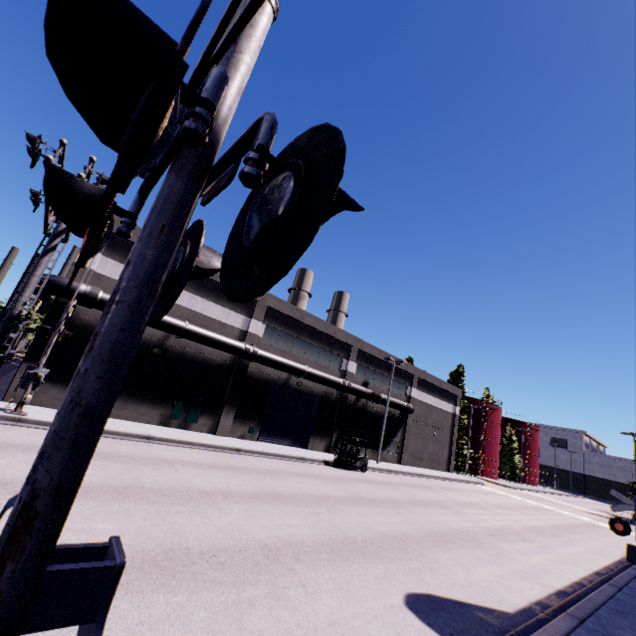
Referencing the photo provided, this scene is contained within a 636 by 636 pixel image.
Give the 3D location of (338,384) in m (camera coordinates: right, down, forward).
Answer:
(1.81, 5.79, 27.62)

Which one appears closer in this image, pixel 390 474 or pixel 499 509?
pixel 499 509

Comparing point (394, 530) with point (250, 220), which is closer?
point (250, 220)

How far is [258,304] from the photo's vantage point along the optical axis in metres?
24.4

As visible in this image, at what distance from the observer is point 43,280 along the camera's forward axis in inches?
620

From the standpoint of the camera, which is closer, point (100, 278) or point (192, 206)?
point (192, 206)

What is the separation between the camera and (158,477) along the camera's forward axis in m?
10.4

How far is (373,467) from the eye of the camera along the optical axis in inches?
1027

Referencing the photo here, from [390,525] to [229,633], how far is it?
8732 millimetres

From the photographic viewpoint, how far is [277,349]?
2547 centimetres

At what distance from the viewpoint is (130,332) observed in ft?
4.48

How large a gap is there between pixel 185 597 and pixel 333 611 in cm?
247

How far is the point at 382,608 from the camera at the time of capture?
5892mm

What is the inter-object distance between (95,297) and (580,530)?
33.3 meters

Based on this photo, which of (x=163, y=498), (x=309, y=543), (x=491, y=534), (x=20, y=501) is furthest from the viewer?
(x=491, y=534)

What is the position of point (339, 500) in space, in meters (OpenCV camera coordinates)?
(0.92, 7.62, 13.32)

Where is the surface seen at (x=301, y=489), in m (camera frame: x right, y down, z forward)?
(-0.72, 7.28, 13.55)

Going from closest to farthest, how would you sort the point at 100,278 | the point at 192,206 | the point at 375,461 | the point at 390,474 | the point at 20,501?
the point at 20,501, the point at 192,206, the point at 100,278, the point at 390,474, the point at 375,461

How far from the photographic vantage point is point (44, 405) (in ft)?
52.9

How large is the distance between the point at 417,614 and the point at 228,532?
4271mm

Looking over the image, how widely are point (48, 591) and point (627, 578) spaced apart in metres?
17.3

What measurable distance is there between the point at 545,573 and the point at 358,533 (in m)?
6.42

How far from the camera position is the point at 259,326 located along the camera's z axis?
79.7ft
